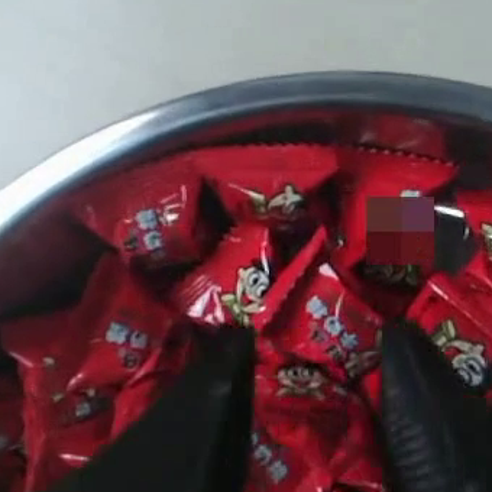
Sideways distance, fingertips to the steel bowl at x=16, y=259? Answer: left: 6.6 cm
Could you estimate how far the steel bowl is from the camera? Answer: 15.8 cm
